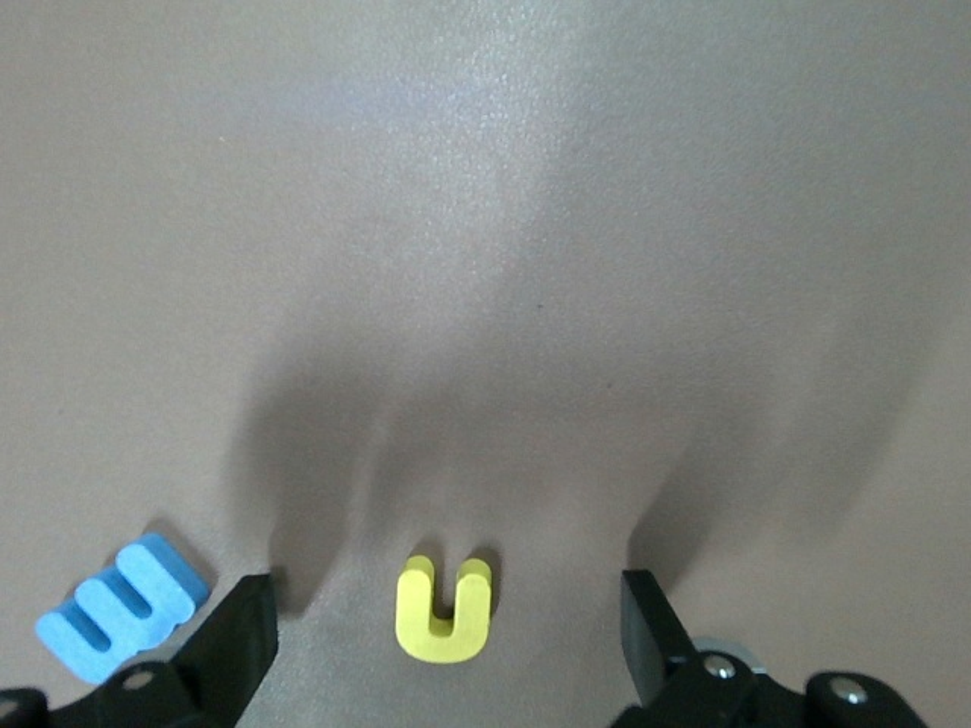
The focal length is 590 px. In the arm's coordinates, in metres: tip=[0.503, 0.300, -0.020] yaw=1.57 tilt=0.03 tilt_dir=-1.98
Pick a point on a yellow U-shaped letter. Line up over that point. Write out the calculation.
Yellow U-shaped letter: pixel (430, 637)
Spot straight below the gripper: (450, 580)
Gap right in the picture ≈ -0.003 m
Gap up in the picture ≈ -0.005 m
Picture right, in the arm's axes = (cos(yaw), sin(yaw)) = (cos(1.57), sin(1.57)) = (0.001, 1.000)
Picture up, in the arm's axes = (-sin(yaw), cos(yaw)) = (-1.000, 0.001)
Move = gap right × picture right + gap up × picture up = -0.003 × (0.001, 1.000) + (-0.005) × (-1.000, 0.001) = (0.005, -0.003) m
Target = tip + move = (0.503, 0.300) + (0.005, -0.003) = (0.508, 0.297) m
Length of the move = √(0.005² + (-0.003)²) = 0.006 m
Lined up to begin with (within 0.02 m)? 0.006 < 0.02, so yes
